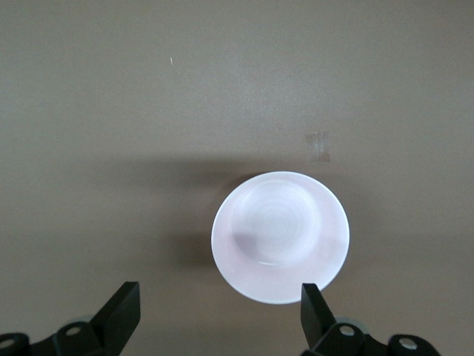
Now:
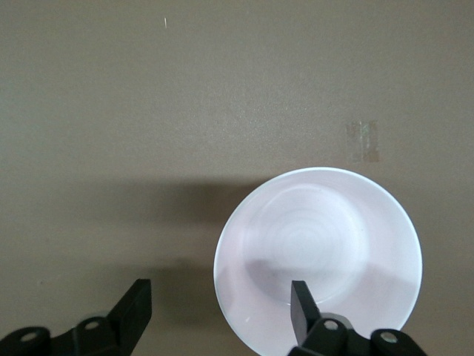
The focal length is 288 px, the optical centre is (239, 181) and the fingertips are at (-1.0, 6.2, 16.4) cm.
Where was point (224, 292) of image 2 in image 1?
[218, 254]
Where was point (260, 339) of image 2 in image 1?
[241, 283]
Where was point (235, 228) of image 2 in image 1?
[226, 210]
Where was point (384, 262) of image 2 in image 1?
[329, 234]
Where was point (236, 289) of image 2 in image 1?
[226, 252]
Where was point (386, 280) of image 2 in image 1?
[330, 245]
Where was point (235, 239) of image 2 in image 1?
[226, 218]
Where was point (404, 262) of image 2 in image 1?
[341, 235]
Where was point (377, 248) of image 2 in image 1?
[326, 225]
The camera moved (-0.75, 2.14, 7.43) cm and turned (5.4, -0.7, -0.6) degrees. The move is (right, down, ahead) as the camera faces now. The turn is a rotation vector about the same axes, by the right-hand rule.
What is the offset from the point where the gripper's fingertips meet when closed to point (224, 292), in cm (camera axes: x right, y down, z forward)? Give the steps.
In image 1: (218, 254)
Lens distortion: small
Without the rotation = (218, 254) rotated by (-5.4, 0.7, 0.6) degrees = (220, 283)
Disparity in y = 283 - 292 = -9 px, too small to triangulate
Depth ≈ 17.8 cm
Right of the camera = (x - centre x) × depth / focal length = (224 - 239) × 17.8 / 288 = -0.9 cm
Down from the camera = (y - centre y) × depth / focal length = (292 - 181) × 17.8 / 288 = 6.9 cm
Offset = (right, down, depth) - fingertips = (-0.9, 6.9, 17.8) - (-1.0, 6.2, 16.4) = (0.1, 0.7, 1.4) cm
Would closing now pinch that exact spot? maybe
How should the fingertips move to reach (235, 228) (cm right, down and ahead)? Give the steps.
In image 1: (226, 210)
Lens distortion: small, but the point shifts too little to triangulate reliably
Depth ≈ 19.3 cm
Right of the camera = (x - centre x) × depth / focal length = (235 - 239) × 19.3 / 288 = -0.3 cm
Down from the camera = (y - centre y) × depth / focal length = (228 - 181) × 19.3 / 288 = 3.1 cm
Offset = (right, down, depth) - fingertips = (-0.3, 3.1, 19.3) - (-1.0, 6.2, 16.4) = (0.7, -3.1, 2.9) cm
Would closing now pinch that exact spot? no
